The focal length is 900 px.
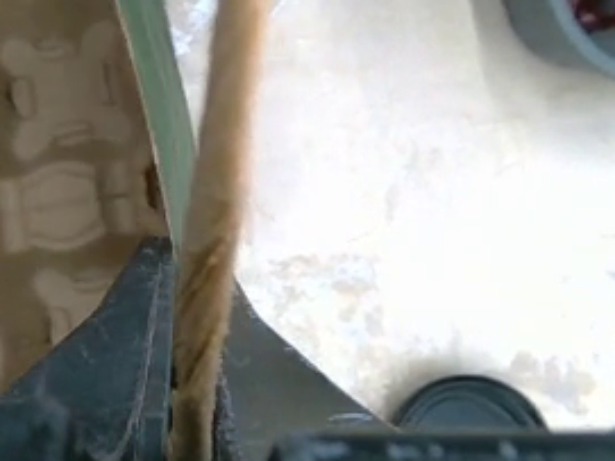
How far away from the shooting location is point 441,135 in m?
0.506

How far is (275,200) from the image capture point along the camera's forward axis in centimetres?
46.8

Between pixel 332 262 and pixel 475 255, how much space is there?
0.283ft

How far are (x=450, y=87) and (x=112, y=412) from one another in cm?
45.0

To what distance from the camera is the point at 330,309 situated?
482 mm

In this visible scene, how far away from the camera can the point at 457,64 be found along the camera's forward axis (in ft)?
1.669

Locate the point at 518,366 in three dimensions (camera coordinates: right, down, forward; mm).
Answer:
(116, 75, 527)

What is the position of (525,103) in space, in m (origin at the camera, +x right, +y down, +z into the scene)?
(0.123, -0.074, 0.526)

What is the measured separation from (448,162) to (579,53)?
90mm

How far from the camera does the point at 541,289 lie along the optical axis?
532 mm

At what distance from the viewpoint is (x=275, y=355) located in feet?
0.312

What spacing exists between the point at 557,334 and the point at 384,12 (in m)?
0.208

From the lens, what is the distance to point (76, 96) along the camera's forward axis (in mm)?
324

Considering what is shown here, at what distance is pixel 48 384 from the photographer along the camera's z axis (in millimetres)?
84

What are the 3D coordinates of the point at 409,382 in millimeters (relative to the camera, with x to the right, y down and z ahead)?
(53, 81, 501)

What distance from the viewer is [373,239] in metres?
0.490
